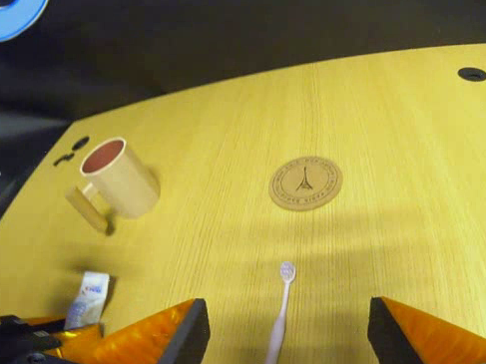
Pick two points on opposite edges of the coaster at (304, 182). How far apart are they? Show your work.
Real size ≈ 8.9 cm
Edge pixels: (269, 183), (341, 183)
Apparent size = 341 − 269 = 72 px
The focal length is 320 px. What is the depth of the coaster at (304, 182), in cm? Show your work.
Distance = focal length × real size ÷ apparent size = 320 × 8.9 ÷ 72 = 39.6 cm
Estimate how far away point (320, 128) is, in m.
0.463
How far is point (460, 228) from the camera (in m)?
0.283
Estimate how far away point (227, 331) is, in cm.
26.4
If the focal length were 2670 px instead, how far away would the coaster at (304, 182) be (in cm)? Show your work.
Distance = focal length × real size ÷ apparent size = 2670 × 8.9 ÷ 72 = 330.0 cm
